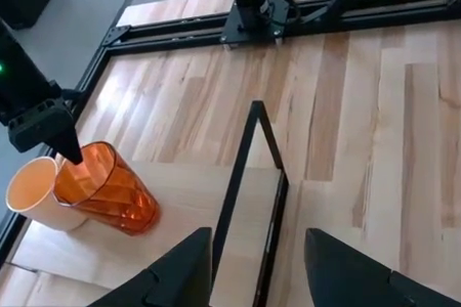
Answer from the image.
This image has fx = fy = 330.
From the image, estimate how long the amber cup seen at [100, 188] really is. [m]
=> 0.118 m
The amber cup seen at [100, 188] width (m)?
=> 0.073 m
Need depth of the amber cup seen at [100, 188] from the camera. [m]
=> 0.373 m
